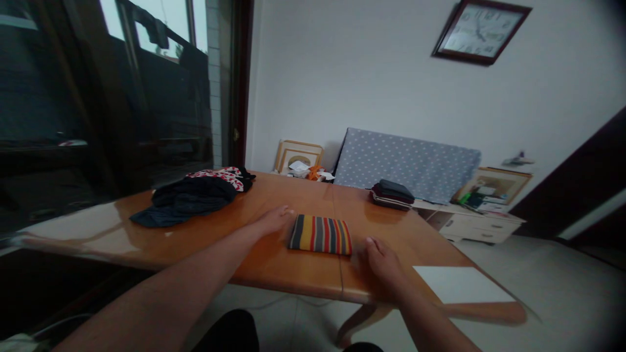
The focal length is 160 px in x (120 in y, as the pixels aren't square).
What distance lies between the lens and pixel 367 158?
1512 mm

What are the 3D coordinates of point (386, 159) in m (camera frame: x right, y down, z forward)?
(0.690, -0.273, 1.499)

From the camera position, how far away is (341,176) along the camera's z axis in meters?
1.585

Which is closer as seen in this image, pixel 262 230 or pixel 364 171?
pixel 262 230

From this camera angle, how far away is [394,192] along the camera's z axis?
77.2cm

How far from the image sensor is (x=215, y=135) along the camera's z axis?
1.482 meters

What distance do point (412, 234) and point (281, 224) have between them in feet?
1.695

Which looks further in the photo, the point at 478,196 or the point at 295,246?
the point at 478,196

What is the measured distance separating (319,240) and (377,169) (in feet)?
4.345

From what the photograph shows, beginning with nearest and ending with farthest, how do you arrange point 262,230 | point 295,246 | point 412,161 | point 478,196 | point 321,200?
1. point 262,230
2. point 295,246
3. point 321,200
4. point 412,161
5. point 478,196

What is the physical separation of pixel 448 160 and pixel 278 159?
1.747 m

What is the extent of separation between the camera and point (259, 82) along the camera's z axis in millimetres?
1419

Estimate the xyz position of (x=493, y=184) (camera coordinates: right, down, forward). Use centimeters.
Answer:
(223.0, 6.0, 195.1)

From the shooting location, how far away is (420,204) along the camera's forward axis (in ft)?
5.611

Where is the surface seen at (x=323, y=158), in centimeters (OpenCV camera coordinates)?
(9.5, -31.1, 167.0)

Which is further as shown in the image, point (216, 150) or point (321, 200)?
point (216, 150)

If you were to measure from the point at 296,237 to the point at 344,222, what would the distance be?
0.182 metres

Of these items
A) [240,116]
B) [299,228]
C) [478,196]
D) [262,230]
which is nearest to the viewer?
[262,230]

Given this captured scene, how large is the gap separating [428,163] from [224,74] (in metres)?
2.023

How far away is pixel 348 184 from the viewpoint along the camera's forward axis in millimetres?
1634

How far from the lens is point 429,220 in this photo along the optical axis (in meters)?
1.754

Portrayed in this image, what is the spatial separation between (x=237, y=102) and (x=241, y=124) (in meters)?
0.209

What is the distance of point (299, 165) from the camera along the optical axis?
1683 mm
